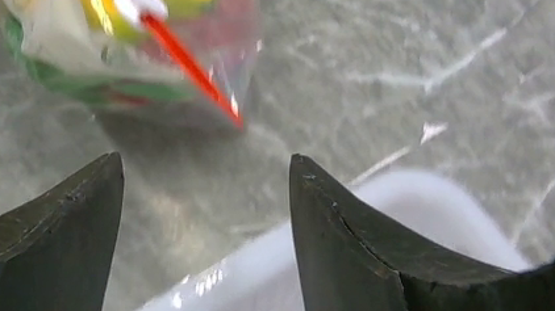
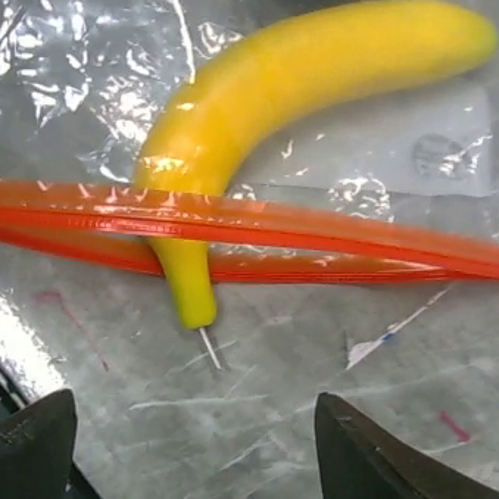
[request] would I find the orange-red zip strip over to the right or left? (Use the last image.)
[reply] right
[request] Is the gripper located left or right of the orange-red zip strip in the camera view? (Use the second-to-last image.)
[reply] right
